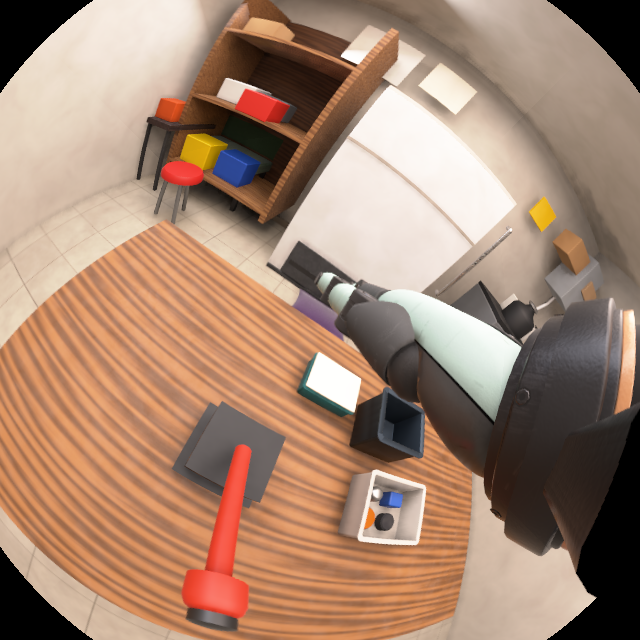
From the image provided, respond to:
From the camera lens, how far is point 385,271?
1897mm

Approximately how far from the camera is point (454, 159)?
117.7cm

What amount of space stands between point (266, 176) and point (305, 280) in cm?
147.1

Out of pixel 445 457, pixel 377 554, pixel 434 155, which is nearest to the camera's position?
pixel 377 554

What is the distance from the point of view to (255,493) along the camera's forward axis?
1.041 ft

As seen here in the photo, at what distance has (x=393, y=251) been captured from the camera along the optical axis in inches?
69.55

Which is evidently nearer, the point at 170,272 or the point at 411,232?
the point at 170,272

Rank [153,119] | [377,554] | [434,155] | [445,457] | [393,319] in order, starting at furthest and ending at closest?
[153,119]
[434,155]
[445,457]
[377,554]
[393,319]

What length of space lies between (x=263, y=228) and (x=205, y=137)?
1278 millimetres

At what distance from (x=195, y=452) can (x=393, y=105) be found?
1940mm

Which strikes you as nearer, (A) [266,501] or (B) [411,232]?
(A) [266,501]

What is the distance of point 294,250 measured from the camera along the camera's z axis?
1972 millimetres

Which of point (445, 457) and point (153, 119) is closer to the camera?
point (445, 457)

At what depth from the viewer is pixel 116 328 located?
0.426 meters

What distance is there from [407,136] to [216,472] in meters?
1.890

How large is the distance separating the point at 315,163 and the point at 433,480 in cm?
266.1

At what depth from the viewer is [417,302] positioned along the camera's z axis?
89 millimetres

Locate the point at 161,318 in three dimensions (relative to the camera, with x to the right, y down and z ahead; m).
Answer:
(-0.409, -0.004, 0.516)

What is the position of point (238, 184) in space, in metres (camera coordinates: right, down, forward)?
(-0.801, -1.332, 1.967)

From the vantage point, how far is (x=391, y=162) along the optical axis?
4.392ft

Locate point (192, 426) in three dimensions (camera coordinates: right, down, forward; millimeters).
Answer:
(-276, 230, 424)

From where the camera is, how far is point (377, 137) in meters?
1.247

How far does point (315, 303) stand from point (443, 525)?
1868 mm
